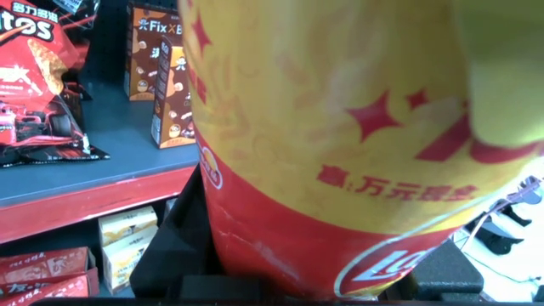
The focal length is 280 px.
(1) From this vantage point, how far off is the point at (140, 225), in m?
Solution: Maybe 0.691 meters.
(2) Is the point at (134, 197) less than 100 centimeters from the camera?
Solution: Yes
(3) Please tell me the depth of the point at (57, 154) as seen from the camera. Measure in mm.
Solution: I'd say 369 millimeters.
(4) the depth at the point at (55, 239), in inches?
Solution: That's 25.5 inches.
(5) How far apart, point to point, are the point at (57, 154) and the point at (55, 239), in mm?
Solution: Approximately 412 millimeters.
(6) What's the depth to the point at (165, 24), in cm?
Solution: It's 51.6 centimeters away.
